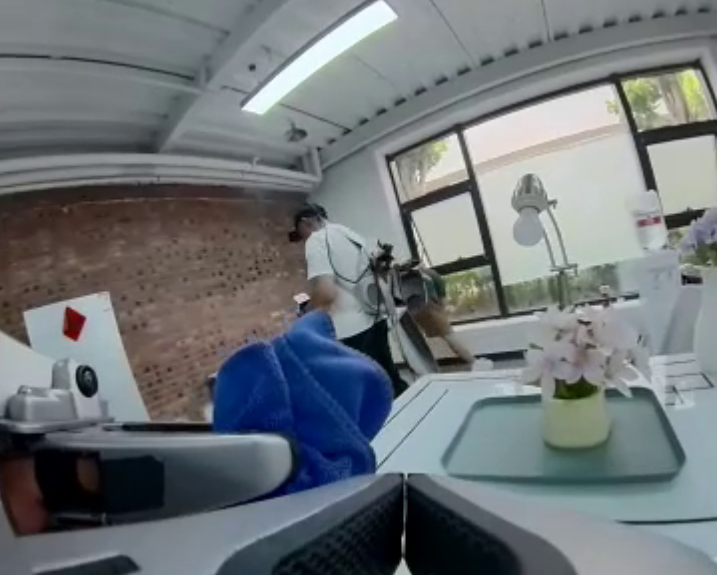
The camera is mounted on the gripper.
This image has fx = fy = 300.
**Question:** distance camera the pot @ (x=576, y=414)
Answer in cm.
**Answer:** 32.2

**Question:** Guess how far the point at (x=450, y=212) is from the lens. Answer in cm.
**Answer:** 331.2

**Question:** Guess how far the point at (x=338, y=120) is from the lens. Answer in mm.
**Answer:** 3252

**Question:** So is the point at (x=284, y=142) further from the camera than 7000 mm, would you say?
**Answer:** no

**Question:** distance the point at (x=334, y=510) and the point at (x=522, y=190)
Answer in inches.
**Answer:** 20.1

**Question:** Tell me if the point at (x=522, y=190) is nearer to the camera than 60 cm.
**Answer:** yes

